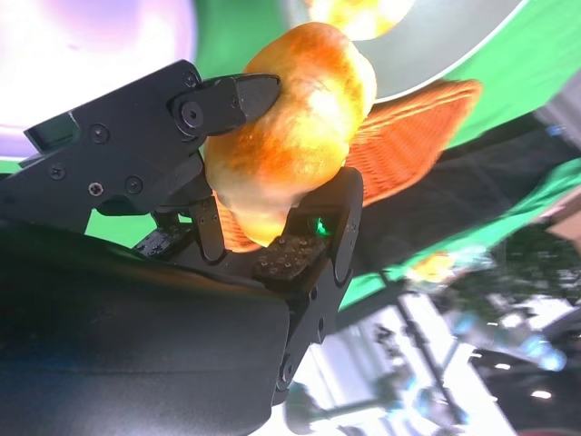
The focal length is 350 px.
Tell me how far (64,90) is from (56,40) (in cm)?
3.7

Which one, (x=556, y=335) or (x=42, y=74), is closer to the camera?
(x=42, y=74)

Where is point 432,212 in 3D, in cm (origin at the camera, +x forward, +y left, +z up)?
(103.2, -40.7, 1.5)

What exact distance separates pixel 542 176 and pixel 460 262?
0.374 meters

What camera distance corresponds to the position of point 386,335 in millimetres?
1428

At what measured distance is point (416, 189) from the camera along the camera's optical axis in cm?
106.1

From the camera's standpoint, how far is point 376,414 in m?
1.260

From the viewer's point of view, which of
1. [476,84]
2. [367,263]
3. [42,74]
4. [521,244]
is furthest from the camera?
[521,244]

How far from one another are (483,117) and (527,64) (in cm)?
10.5

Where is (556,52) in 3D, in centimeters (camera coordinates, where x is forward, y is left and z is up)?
(52.8, -39.8, 24.9)

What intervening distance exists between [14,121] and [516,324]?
1334 mm

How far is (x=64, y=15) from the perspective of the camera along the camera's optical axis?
0.208m

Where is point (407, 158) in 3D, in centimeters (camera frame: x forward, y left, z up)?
(48.9, -15.7, 8.1)

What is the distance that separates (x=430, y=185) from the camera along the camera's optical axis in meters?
1.067

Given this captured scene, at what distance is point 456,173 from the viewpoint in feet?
3.557

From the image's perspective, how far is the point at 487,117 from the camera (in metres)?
0.615

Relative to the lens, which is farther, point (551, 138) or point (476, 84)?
point (551, 138)

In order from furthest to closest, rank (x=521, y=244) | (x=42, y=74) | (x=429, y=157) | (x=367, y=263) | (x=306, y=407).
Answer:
(x=521, y=244) > (x=306, y=407) > (x=367, y=263) > (x=429, y=157) > (x=42, y=74)

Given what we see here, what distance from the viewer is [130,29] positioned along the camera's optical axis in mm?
230

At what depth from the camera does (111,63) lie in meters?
0.243

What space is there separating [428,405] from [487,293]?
2.045 ft

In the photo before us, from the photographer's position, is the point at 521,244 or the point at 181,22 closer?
the point at 181,22

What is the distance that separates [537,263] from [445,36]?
509.3 centimetres
